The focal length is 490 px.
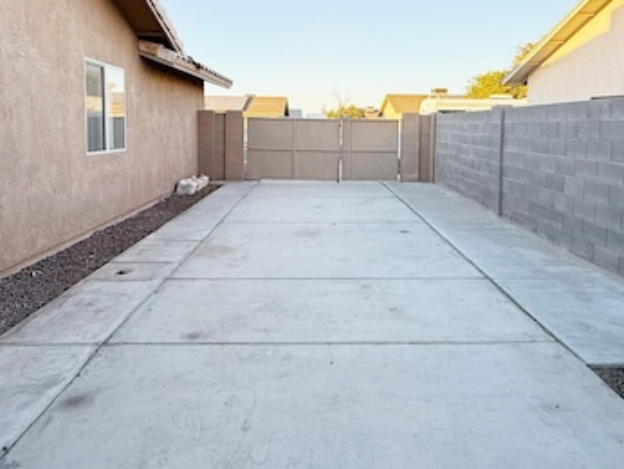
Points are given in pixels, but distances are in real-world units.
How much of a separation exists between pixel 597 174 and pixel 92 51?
6782 mm

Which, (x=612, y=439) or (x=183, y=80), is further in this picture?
(x=183, y=80)

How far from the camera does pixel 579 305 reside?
4446 millimetres

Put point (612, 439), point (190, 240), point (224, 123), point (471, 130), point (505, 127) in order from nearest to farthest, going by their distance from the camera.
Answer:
point (612, 439) < point (190, 240) < point (505, 127) < point (471, 130) < point (224, 123)

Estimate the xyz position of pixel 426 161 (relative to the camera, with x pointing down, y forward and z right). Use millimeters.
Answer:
(-2182, 13775, 3238)

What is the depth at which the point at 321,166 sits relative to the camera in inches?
552

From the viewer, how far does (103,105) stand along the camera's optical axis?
7281 mm

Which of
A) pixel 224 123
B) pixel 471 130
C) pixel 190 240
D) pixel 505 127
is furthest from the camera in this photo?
pixel 224 123

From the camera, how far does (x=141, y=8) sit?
740 cm

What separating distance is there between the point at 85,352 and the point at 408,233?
4857 millimetres

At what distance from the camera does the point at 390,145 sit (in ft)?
45.7

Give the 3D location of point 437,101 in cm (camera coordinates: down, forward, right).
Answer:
(-667, 2343, 615)

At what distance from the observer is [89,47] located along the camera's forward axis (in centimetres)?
664

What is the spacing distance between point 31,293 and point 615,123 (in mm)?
6186

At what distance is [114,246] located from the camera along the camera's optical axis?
21.8 feet

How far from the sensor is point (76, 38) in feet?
20.6

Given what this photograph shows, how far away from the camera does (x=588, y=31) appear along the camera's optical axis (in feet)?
39.9

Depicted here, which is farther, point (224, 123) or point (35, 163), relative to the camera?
point (224, 123)

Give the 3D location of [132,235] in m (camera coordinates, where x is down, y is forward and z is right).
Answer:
(-0.07, 7.29, -2.60)

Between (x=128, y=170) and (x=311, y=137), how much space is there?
21.0 ft

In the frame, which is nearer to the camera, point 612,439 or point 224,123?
point 612,439

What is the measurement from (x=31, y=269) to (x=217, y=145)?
8684mm

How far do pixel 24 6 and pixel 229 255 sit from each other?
11.7 ft
